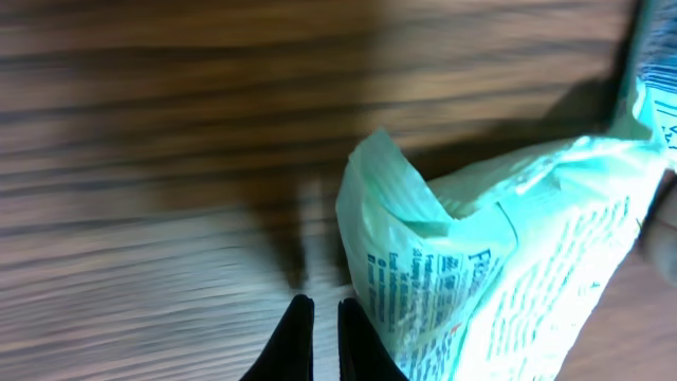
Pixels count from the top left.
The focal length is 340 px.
[INFO] 3D distance between the point at [227, 300] and the point at [461, 91]: 8.3 centimetres.
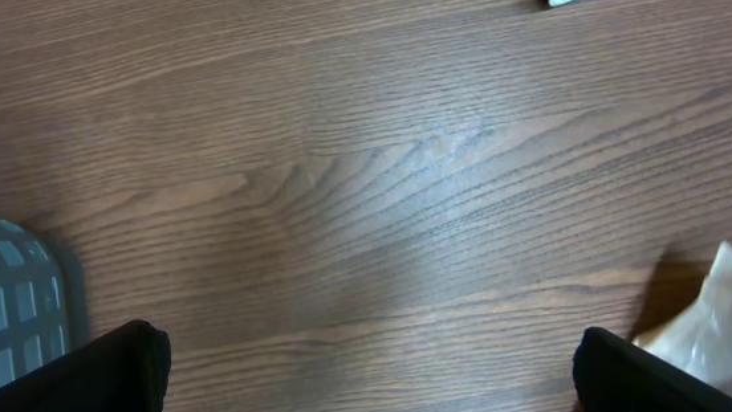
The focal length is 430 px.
[INFO] 3D distance between the point at [511, 379] and the point at [630, 392]: 26.8 centimetres.
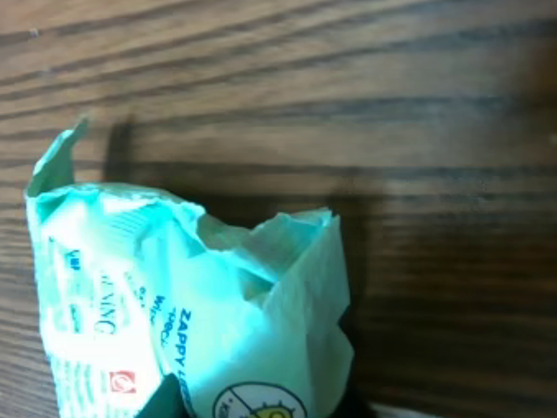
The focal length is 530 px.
[INFO] 3D distance between the point at [373, 28] and the point at [89, 2]: 6.2 centimetres.
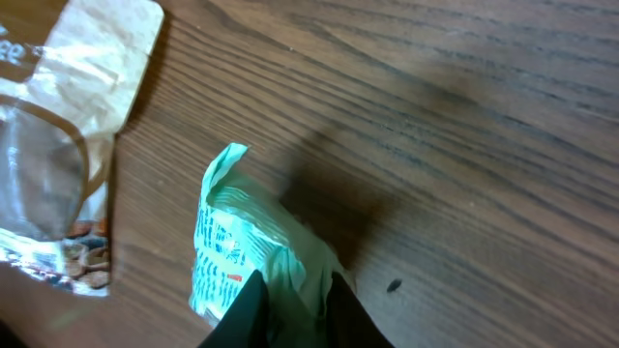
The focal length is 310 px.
[INFO] 3D distance between the point at [199, 87] and the point at [463, 67]: 13.3 centimetres.
